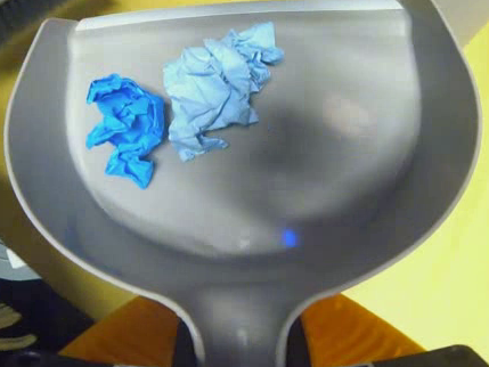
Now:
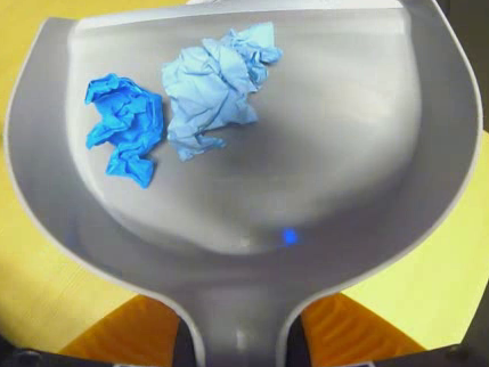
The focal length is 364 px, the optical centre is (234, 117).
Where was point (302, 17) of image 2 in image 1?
moved
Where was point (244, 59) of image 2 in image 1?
moved
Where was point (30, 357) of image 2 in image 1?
on the gripper
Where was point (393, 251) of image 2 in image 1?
on the gripper
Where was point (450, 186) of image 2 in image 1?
on the gripper
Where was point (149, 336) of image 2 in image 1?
on the gripper
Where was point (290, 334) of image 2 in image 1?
on the gripper
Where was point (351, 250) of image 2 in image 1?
on the gripper
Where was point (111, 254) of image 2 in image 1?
on the gripper
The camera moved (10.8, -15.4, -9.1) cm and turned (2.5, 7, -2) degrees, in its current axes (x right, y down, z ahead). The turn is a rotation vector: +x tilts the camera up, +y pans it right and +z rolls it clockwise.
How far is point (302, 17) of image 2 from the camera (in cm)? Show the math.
In image 1: it moved, so can't triangulate
Depth ≈ 15.8 cm
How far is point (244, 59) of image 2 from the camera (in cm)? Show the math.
In image 1: it moved, so can't triangulate
Depth ≈ 15.9 cm
